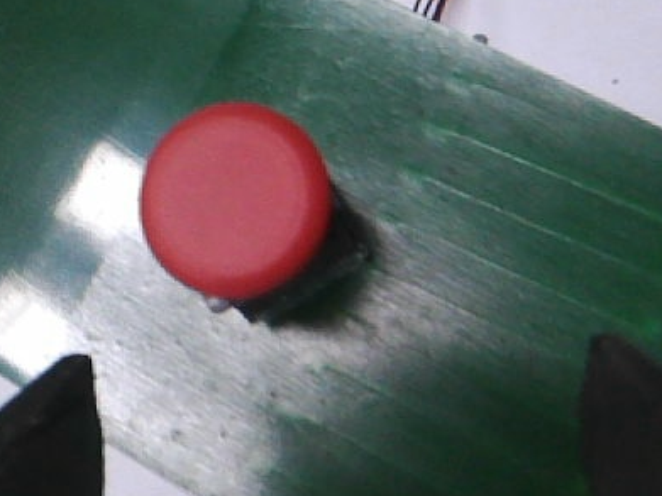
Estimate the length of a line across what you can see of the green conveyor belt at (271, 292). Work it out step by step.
Actual size ≈ 14.4 cm
Edges: (181, 485), (403, 11)
Apparent size = √((403 - 181)² + (485 - 11)²) = 523 px
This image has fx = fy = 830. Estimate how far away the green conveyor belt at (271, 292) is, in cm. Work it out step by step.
Distance from the camera = focal length · actual size / apparent size = 830 · 14.4 / 523 = 22.9 cm
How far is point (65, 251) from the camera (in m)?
0.23
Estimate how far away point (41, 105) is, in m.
0.24
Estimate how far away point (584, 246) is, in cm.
22.0
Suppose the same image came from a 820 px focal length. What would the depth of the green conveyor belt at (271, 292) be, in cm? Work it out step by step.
Distance from the camera = focal length · actual size / apparent size = 820 · 14.4 / 523 = 22.6 cm
